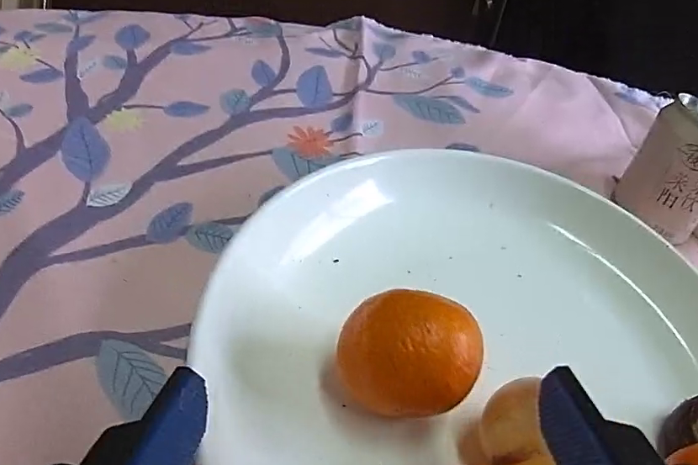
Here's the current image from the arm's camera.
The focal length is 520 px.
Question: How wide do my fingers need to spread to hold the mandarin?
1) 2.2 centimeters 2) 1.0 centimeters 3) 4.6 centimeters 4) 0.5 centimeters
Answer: 3

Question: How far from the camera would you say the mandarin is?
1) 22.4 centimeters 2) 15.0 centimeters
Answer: 2

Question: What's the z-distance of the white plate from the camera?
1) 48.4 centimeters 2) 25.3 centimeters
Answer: 2

